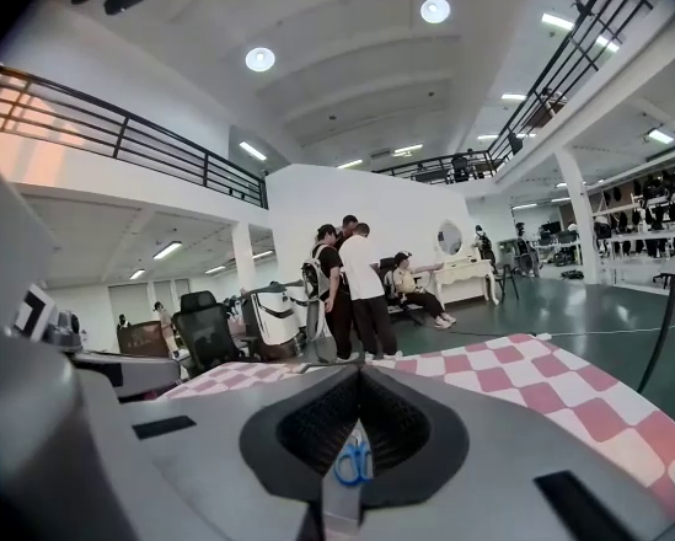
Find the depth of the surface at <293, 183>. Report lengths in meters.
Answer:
3.889 meters
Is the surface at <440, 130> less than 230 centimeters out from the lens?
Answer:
nope
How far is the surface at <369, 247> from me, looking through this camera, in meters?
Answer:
1.829 meters
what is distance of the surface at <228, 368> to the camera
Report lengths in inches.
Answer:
26.5 inches
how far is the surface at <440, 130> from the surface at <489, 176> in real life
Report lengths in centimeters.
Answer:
322.3 centimeters
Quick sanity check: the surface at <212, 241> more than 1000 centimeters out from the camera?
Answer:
nope
